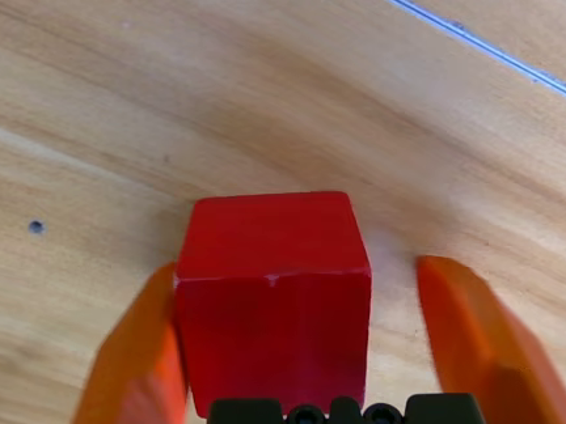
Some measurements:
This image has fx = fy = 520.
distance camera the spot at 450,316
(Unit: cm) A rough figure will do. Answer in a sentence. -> The range from the camera to the spot at 450,316 is 12 cm.
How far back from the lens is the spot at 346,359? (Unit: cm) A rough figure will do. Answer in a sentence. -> The image puts the spot at 346,359 at a depth of 11 cm.
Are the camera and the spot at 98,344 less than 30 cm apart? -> yes
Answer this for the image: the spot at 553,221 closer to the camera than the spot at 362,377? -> no
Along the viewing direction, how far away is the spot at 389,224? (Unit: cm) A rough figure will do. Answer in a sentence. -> The spot at 389,224 appears at a camera distance of 14 cm.
